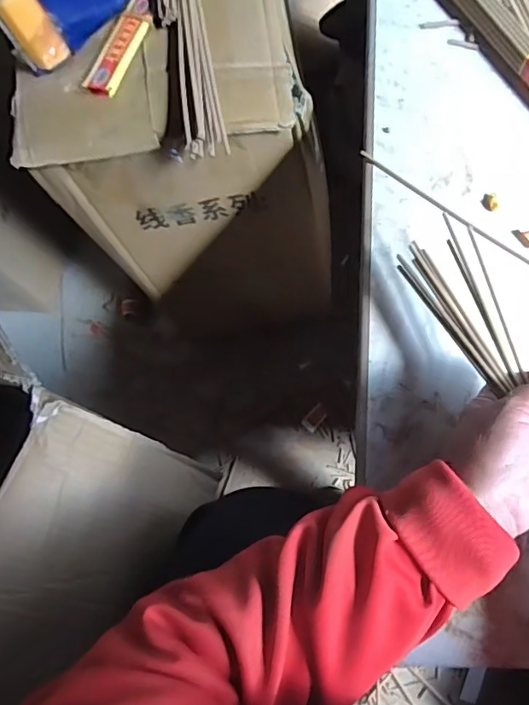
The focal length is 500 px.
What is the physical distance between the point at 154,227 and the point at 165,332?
30.1 centimetres

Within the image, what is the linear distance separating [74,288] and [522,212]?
2.518 feet

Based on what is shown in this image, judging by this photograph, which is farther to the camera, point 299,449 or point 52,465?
point 299,449

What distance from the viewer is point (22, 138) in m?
0.553

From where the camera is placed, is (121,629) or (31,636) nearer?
(121,629)

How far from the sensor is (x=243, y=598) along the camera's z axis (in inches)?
10.15

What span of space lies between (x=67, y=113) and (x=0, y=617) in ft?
1.457

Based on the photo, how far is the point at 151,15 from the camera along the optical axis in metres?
0.559

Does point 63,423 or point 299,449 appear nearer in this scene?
point 63,423

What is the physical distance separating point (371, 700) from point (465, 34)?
798 mm

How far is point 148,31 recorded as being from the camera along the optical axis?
0.560 metres

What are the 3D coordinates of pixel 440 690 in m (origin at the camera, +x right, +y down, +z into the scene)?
(0.251, 0.489, 0.620)

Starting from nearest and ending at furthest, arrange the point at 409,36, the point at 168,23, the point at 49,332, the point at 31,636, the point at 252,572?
the point at 252,572 → the point at 31,636 → the point at 409,36 → the point at 168,23 → the point at 49,332

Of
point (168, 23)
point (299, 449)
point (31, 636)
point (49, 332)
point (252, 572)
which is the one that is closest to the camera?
point (252, 572)

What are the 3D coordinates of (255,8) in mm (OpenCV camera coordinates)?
(4, -328, 567)

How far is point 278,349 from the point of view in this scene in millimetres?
831

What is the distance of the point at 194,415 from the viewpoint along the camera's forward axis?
0.830 meters

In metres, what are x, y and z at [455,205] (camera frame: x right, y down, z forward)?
(0.161, -0.117, 0.412)

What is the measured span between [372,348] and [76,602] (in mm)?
308

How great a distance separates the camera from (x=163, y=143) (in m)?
0.543

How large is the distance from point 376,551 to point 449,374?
0.559 feet

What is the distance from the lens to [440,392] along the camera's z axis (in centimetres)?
35.7

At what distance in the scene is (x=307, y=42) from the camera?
101.8 centimetres
